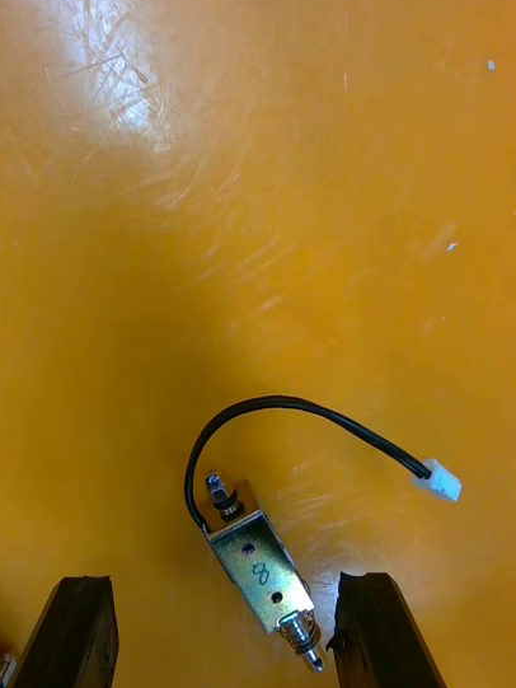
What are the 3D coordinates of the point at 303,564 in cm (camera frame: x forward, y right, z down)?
(13.3, 1.2, 5.9)

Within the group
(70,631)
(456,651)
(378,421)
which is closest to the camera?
(70,631)

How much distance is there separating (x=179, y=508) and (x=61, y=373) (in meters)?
0.044

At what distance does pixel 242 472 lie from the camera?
12.4 centimetres

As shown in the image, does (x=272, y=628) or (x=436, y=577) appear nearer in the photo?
(x=272, y=628)

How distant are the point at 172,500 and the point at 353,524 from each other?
4.9 centimetres

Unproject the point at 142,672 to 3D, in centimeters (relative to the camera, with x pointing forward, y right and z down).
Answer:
(13.1, -3.1, 8.9)

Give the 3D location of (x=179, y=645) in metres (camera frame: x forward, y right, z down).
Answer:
(0.132, -0.021, 0.082)

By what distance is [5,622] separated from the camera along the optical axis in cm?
12.0

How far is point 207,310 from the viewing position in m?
0.113

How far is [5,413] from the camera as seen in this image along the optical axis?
0.356ft

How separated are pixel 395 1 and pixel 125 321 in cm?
8.9

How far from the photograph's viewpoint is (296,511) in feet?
0.424

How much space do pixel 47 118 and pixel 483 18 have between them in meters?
0.095

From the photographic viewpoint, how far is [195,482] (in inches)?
4.78

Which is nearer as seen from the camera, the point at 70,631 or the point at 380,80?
the point at 70,631

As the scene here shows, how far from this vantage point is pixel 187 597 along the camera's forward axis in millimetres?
129

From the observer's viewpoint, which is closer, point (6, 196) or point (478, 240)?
point (6, 196)

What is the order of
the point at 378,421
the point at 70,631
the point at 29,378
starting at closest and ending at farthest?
the point at 70,631 → the point at 29,378 → the point at 378,421

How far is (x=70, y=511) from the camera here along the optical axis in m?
0.117

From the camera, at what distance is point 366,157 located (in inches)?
4.44

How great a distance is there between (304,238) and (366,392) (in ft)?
0.135

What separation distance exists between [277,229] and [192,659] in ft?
0.381
